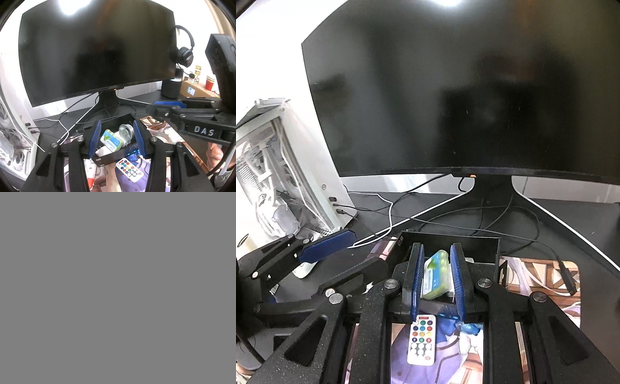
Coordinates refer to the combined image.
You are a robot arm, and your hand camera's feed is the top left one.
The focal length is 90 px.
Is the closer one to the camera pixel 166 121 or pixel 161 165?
pixel 161 165

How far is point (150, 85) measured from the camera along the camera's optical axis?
77.8cm

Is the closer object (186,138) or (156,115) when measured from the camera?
(156,115)

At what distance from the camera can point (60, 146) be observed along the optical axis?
0.066 m

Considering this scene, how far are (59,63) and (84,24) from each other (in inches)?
4.97

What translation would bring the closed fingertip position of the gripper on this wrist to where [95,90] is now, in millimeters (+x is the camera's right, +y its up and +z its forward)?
(-68, 59, 142)

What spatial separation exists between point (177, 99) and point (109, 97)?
0.438m

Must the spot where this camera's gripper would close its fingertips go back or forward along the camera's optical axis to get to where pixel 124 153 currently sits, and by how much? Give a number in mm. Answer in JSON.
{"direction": "forward", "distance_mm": 90}

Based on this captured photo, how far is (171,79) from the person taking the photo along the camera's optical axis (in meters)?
0.370

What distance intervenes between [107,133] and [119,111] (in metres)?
0.182

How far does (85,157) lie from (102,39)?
25.7cm

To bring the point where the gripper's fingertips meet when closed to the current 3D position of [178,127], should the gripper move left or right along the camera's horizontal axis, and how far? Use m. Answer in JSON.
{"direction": "right", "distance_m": 0.054}

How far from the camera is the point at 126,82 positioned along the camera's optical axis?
11.71 inches

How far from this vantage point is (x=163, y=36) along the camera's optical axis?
0.844 ft

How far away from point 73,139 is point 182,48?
605 mm

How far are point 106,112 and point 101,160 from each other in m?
0.279

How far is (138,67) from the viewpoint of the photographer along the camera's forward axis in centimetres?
28.6

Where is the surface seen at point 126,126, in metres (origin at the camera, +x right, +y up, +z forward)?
(0.028, -0.086, 0.263)

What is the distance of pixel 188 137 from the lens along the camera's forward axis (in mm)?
262

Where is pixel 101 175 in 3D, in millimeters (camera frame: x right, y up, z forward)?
(-46, -224, 190)

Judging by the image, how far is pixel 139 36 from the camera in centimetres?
23.5

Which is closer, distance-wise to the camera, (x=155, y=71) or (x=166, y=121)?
(x=155, y=71)

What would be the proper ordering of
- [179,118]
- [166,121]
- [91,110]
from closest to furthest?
[179,118] → [166,121] → [91,110]

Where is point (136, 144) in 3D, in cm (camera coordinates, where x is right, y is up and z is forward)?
(5.0, -12.2, 21.6)

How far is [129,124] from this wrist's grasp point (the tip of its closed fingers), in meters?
0.231

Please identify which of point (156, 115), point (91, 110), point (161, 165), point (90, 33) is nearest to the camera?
point (161, 165)

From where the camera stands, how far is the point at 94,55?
225 mm
